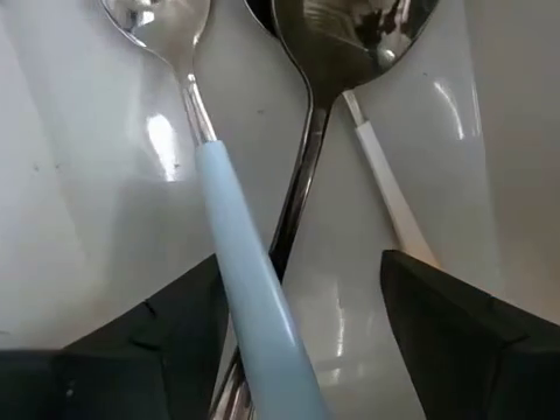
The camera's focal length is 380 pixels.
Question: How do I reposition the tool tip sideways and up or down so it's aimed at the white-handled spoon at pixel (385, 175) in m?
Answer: right 0.020m and up 0.026m

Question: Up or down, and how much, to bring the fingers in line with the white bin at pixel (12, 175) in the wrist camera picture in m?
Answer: up 0.029m

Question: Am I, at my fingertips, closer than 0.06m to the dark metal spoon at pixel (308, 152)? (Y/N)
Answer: Y

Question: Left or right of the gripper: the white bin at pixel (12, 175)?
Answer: left

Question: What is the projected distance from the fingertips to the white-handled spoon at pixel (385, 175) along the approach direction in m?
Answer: 0.007m

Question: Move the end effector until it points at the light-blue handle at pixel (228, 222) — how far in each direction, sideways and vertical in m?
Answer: left 0.022m and up 0.022m

